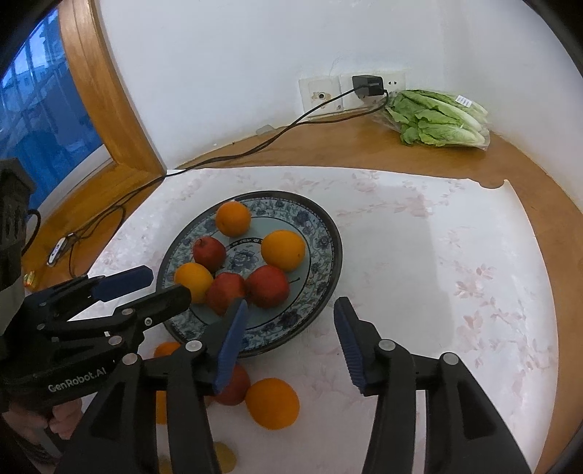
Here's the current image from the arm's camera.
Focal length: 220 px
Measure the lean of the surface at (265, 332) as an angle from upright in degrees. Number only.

65

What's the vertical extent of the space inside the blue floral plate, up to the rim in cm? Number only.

1.4

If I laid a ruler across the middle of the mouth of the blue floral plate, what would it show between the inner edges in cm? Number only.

16.3

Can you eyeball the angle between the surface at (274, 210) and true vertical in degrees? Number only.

68

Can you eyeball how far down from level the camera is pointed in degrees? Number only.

46

